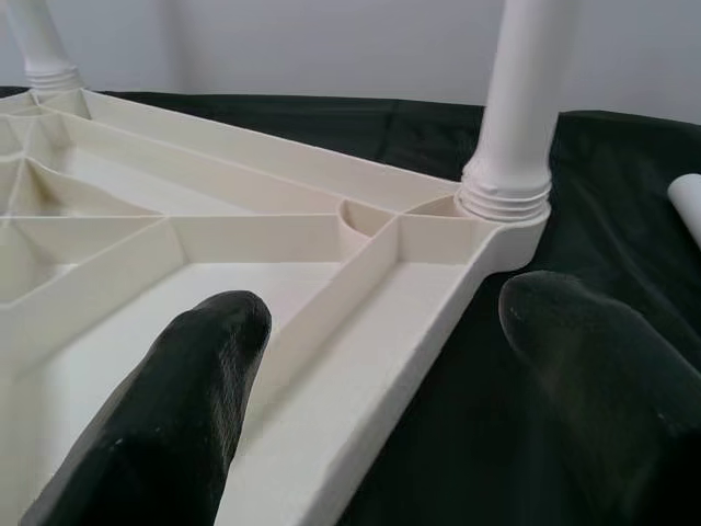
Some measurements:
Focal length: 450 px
camera-to-point at <208, 323> distance - 76 mm
the point at <328, 368> depth - 198 mm
the point at <585, 389> depth value - 71 mm
